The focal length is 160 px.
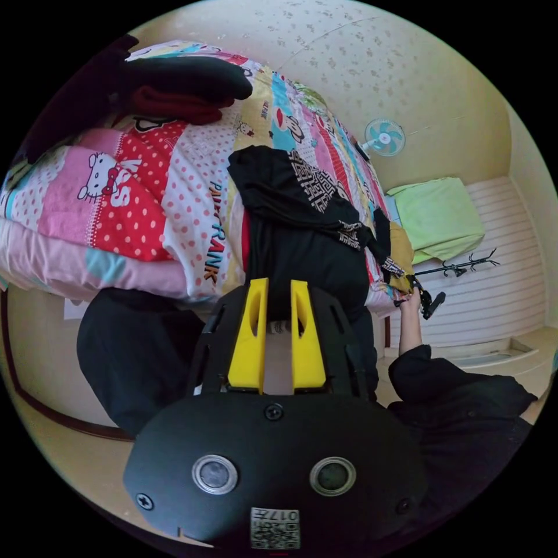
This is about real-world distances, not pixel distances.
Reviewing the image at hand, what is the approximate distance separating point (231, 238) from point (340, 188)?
53.1 centimetres

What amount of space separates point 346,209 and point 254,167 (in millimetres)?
335

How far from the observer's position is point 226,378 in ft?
0.20

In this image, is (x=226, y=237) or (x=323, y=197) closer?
(x=226, y=237)

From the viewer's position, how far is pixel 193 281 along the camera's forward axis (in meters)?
0.16

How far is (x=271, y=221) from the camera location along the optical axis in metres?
0.27

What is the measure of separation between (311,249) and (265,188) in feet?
0.49

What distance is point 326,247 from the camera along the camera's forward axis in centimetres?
36.5

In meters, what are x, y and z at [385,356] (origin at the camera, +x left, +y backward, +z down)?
(-1.571, -2.040, 1.070)

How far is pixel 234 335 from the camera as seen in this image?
3.12 inches

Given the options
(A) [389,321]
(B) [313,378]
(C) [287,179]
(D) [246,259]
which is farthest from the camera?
(A) [389,321]

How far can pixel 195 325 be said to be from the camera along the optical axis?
21.3cm

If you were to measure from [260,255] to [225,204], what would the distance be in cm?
9.3

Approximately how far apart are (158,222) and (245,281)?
13.6cm

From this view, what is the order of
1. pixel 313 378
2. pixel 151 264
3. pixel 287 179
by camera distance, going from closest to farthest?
1. pixel 313 378
2. pixel 151 264
3. pixel 287 179

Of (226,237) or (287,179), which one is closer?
(226,237)

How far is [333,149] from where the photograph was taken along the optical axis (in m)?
0.62

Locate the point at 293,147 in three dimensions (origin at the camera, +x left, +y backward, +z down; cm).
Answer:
(-4.2, -40.5, -42.5)

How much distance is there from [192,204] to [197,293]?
0.11 metres

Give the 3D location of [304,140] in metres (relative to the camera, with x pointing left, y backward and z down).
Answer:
(-0.090, -0.464, -0.531)

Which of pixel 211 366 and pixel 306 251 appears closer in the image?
pixel 211 366

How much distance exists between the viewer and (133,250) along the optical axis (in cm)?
13.6

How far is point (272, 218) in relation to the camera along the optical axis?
26.4 cm
